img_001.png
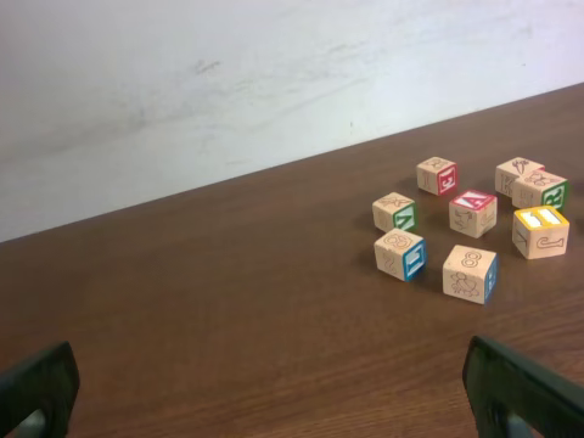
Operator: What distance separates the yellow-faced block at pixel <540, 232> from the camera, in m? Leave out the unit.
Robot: 0.321
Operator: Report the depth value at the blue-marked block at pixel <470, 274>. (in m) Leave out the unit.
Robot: 0.297
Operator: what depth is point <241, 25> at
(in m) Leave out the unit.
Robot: 0.519
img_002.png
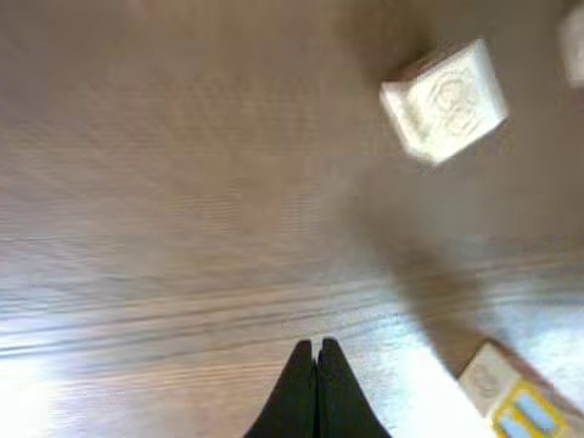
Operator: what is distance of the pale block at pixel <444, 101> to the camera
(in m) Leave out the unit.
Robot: 0.133
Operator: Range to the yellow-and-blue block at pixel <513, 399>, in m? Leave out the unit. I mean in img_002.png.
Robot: 0.183
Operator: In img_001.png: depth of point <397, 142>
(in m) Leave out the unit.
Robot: 0.590
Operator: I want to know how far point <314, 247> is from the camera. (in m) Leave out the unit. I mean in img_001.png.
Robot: 0.418
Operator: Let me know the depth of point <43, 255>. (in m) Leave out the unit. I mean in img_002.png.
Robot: 0.164
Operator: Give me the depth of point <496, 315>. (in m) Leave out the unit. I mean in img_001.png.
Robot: 0.296
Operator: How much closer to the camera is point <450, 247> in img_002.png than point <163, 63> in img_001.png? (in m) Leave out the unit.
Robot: 0.342
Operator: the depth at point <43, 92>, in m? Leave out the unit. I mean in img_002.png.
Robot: 0.146
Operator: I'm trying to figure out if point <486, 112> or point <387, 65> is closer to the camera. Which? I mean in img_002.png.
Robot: point <486, 112>
